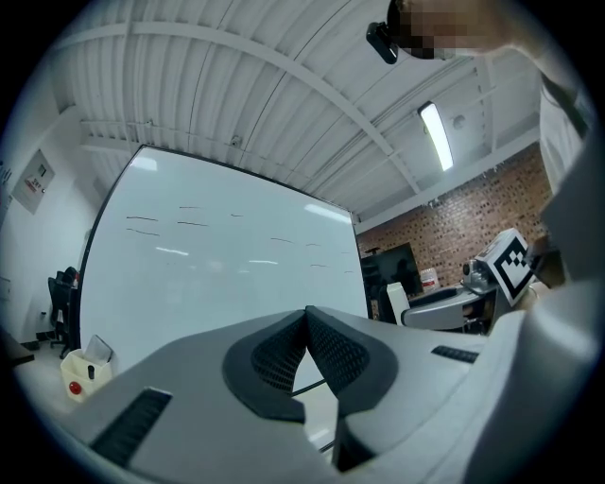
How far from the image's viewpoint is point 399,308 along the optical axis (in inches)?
6.25

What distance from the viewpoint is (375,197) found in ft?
8.029

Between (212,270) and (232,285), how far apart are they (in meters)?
0.076

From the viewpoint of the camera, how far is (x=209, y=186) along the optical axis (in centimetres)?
45.4

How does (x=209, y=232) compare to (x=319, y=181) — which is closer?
(x=209, y=232)

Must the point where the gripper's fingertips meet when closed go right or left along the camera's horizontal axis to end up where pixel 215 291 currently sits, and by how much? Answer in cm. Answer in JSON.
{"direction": "left", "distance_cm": 26.4}

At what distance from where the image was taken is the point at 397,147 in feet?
4.729

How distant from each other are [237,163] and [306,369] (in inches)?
82.85

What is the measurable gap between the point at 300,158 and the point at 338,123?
2.078ft

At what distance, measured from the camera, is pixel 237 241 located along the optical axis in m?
0.459

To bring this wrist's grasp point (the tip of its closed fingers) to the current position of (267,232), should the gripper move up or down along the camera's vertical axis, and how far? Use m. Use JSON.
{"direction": "up", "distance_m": 0.089}

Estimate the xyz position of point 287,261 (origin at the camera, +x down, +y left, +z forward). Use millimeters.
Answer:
(78, 57, 547)

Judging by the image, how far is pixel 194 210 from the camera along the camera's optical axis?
0.400 m

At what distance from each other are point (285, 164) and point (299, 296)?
175.8 cm

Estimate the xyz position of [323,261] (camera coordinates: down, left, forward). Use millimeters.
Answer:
(94, -99, 657)

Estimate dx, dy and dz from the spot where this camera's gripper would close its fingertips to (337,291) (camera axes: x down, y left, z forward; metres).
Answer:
(0.186, -0.159, 0.534)

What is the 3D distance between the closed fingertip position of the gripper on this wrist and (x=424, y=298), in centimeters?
21.4

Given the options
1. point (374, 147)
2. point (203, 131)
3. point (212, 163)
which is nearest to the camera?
point (212, 163)

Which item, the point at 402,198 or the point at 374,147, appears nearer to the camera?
the point at 374,147

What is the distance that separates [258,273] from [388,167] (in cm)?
230.5

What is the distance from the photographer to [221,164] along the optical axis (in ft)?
1.669

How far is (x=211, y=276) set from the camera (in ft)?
1.230

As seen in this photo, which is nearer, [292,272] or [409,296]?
[292,272]

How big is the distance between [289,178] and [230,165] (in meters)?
1.585

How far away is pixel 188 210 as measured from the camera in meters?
0.389

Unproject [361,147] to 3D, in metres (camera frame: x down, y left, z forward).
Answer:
(-1.182, -0.744, 1.540)

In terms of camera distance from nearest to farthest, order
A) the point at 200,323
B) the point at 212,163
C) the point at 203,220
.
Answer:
the point at 200,323 → the point at 203,220 → the point at 212,163
